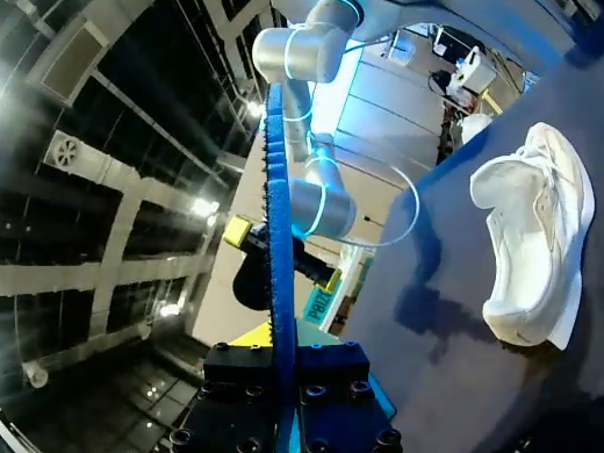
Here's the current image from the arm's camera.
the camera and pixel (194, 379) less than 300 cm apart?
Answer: No
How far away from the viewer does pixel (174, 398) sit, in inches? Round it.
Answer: About 213 in
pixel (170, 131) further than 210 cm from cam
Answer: Yes
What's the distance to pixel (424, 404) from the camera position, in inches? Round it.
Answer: About 12 in
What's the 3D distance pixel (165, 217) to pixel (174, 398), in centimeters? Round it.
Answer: About 558 cm
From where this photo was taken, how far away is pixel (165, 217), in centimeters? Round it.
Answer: About 545 cm
